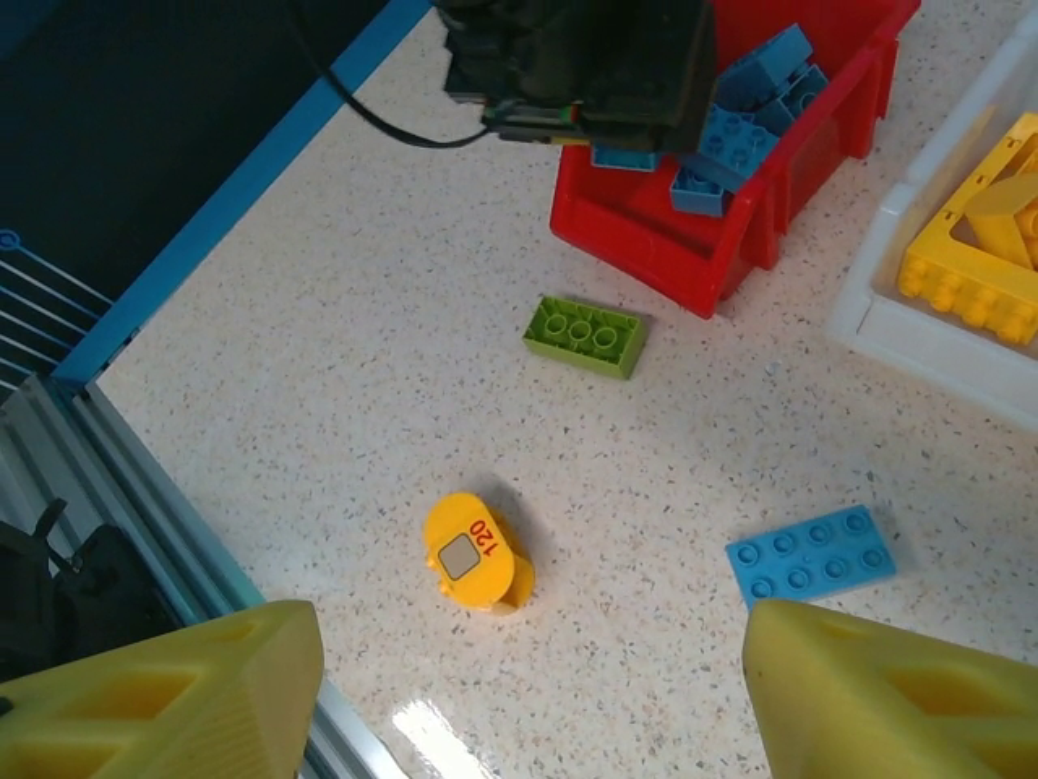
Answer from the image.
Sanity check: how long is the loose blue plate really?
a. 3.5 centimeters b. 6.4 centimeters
b
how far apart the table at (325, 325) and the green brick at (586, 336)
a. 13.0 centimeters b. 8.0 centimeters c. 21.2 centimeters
c
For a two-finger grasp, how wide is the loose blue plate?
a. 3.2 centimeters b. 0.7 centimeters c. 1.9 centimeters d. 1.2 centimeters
a
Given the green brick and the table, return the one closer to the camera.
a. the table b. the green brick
b
